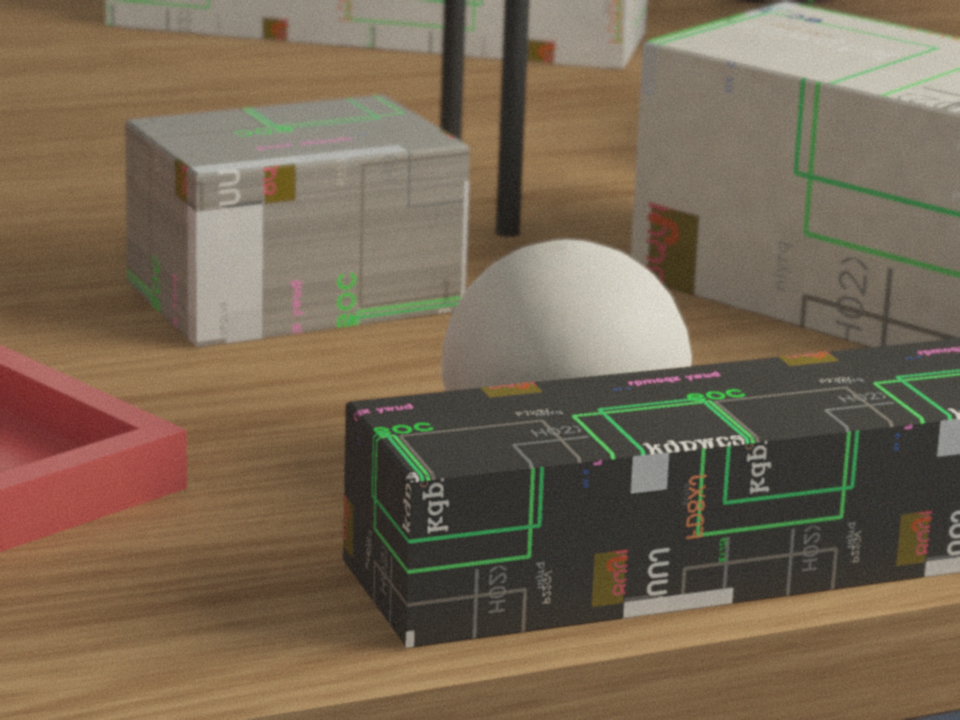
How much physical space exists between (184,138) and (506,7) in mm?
112

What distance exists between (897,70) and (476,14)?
287 millimetres

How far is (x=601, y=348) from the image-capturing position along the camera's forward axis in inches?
22.84

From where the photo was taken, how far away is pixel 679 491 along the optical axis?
0.54 meters

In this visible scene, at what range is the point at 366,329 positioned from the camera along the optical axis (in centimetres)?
70.6

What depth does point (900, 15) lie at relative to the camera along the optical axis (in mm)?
1060

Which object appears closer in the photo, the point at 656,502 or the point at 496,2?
the point at 656,502

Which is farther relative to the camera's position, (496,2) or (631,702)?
(496,2)

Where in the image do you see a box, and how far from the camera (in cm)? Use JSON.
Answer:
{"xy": [295, 218], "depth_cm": 68.8}

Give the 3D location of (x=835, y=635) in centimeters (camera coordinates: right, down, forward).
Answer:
(7.4, 5.8, 55.9)

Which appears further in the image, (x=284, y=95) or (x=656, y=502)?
(x=284, y=95)

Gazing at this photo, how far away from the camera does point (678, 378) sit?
0.58 m

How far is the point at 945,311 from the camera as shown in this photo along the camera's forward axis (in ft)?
2.25

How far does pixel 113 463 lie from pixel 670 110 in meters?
0.21

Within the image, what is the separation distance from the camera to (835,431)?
1.814ft

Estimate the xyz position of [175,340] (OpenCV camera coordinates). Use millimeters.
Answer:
(-79, -5, 694)

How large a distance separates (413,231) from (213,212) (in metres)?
0.06

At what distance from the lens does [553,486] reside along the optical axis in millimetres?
533
